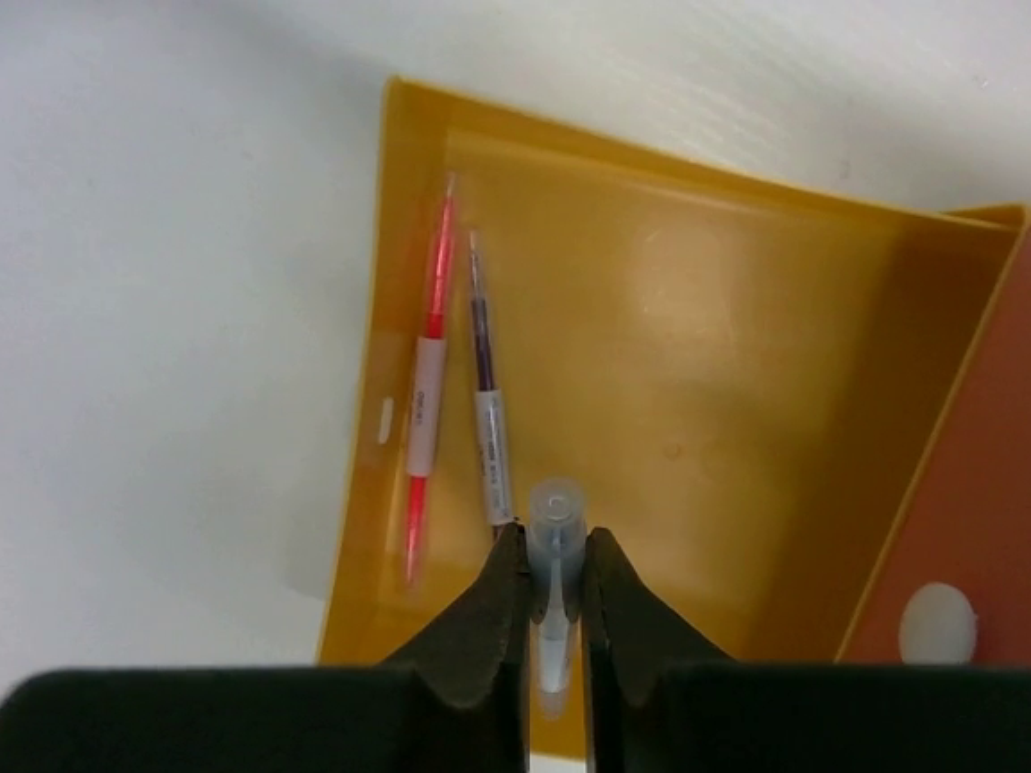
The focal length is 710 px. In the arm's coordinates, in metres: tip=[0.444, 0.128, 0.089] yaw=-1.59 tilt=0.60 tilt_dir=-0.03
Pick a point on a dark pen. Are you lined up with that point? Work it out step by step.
Dark pen: at (487, 403)
Where the gripper would land if it went straight down: (558, 540)
Gap right in the image ≈ -0.024 m
Gap up in the image ≈ 0.010 m
Image right, in the arm's axes = (cos(yaw), sin(yaw)) = (cos(-1.59), sin(-1.59)) = (-0.019, -1.000)
Image up, in the arm's axes = (-sin(yaw), cos(yaw)) = (1.000, -0.019)
Move = gap right × image right + gap up × image up = -0.024 × (-0.019, -1.000) + 0.010 × (1.000, -0.019) = (0.010, 0.024) m
New position = tip + move = (0.444, 0.128) + (0.010, 0.024) = (0.454, 0.152) m
Length of the move = √(0.010² + 0.024²) = 0.026 m
Lined up (within 0.02 m)? 0.026 ≥ 0.02, so no
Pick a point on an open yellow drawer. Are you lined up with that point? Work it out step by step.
Open yellow drawer: at (738, 340)
Where the gripper would land if it went straight down: (558, 540)
Gap right in the image ≈ 0.061 m
Gap up in the image ≈ 0.030 m
Image right, in the arm's axes = (cos(yaw), sin(yaw)) = (cos(-1.59), sin(-1.59)) = (-0.019, -1.000)
Image up, in the arm's axes = (-sin(yaw), cos(yaw)) = (1.000, -0.019)
Move = gap right × image right + gap up × image up = 0.061 × (-0.019, -1.000) + 0.030 × (1.000, -0.019) = (0.029, -0.062) m
New position = tip + move = (0.444, 0.128) + (0.029, -0.062) = (0.473, 0.066) m
Length of the move = √(0.029² + (-0.062)²) = 0.068 m
Lined up (within 0.02 m)? 0.068 ≥ 0.02, so no
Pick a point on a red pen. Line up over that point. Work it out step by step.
Red pen: at (425, 421)
Where the gripper would land if it went straight down: (558, 540)
Gap right in the image ≈ -0.046 m
Gap up in the image ≈ 0.003 m
Image right, in the arm's axes = (cos(yaw), sin(yaw)) = (cos(-1.59), sin(-1.59)) = (-0.019, -1.000)
Image up, in the arm's axes = (-sin(yaw), cos(yaw)) = (1.000, -0.019)
Move = gap right × image right + gap up × image up = -0.046 × (-0.019, -1.000) + 0.003 × (1.000, -0.019) = (0.004, 0.046) m
New position = tip + move = (0.444, 0.128) + (0.004, 0.046) = (0.448, 0.174) m
Length of the move = √(0.004² + 0.046²) = 0.046 m
Lined up to begin with (within 0.02 m)? 0.046 ≥ 0.02, so no
